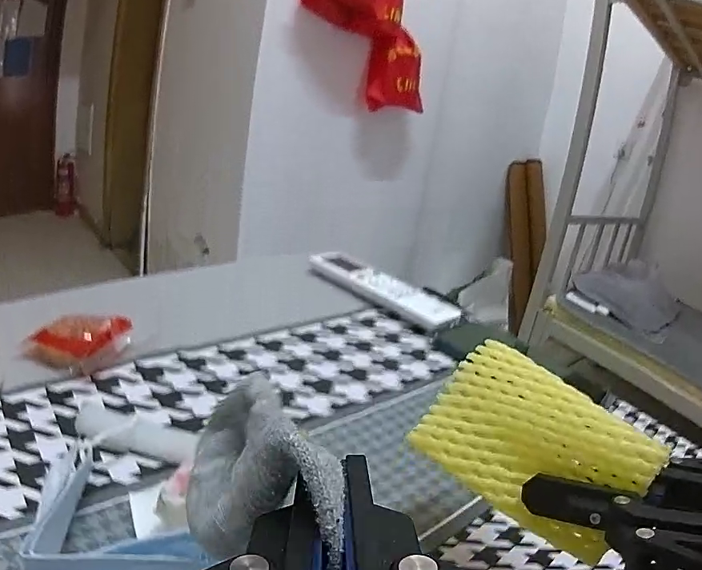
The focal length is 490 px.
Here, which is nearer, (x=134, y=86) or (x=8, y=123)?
(x=134, y=86)

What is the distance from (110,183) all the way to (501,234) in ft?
6.968

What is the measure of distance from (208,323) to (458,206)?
178.3cm

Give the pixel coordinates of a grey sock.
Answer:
[247, 467]

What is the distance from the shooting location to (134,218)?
2.648 metres

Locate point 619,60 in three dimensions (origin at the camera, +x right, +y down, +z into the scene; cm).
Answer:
(125.8, -108.9, 190.1)

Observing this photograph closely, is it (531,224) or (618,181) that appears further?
(531,224)

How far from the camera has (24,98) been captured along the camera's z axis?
281.0 centimetres

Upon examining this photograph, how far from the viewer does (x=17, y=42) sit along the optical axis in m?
2.599

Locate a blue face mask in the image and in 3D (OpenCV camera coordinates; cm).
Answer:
(87,562), at (-10.0, 10.3, 14.5)

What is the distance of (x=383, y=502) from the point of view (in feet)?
0.868

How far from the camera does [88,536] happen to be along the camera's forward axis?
0.199 metres

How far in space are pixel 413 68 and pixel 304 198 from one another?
55.2 centimetres

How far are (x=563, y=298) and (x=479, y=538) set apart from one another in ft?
4.496

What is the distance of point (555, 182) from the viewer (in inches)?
90.89

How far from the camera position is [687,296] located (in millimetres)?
1833

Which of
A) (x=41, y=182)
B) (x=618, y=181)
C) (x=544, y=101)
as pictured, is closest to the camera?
(x=618, y=181)

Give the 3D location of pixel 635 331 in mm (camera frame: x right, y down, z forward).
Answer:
(886, 122, 1350)

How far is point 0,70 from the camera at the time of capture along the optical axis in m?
2.599
